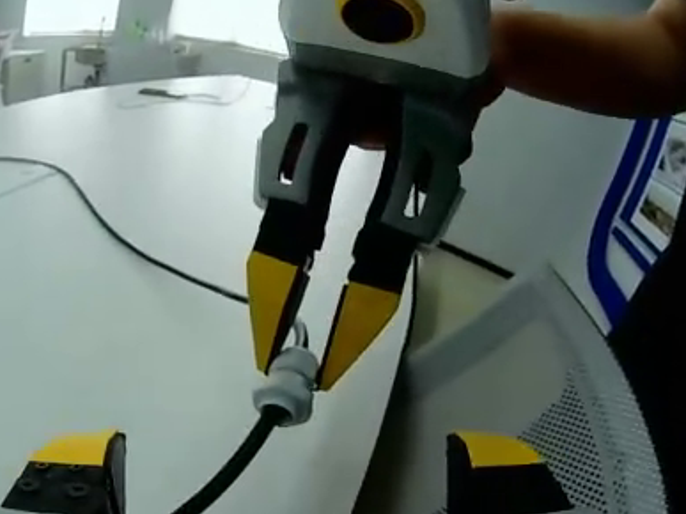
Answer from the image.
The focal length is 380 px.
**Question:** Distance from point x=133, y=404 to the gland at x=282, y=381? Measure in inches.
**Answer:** 6.6 inches

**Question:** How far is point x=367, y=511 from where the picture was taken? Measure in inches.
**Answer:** 9.1 inches

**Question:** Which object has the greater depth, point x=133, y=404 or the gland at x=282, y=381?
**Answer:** point x=133, y=404

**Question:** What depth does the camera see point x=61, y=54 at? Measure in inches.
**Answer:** 92.0 inches

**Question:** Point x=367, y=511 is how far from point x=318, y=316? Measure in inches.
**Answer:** 7.9 inches

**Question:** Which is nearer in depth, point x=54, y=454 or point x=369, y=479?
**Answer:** point x=54, y=454

